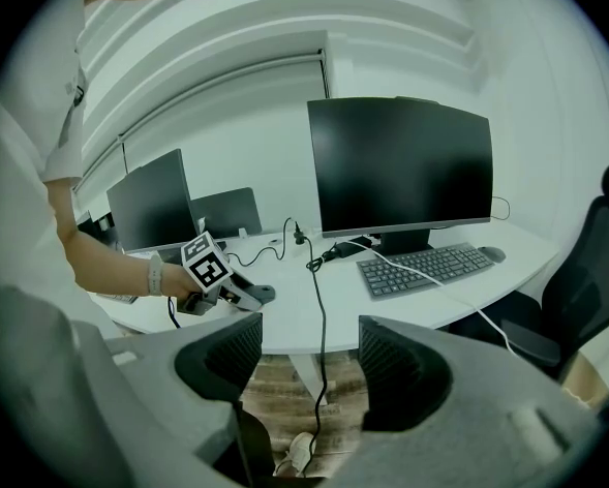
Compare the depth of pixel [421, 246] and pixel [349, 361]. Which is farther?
pixel [349, 361]

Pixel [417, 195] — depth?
0.315 meters

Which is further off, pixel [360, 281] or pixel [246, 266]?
pixel [246, 266]

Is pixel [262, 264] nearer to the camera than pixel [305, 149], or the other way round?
pixel [262, 264]

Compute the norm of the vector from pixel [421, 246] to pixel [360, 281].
0.261 meters

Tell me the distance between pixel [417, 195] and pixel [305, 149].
0.734 meters

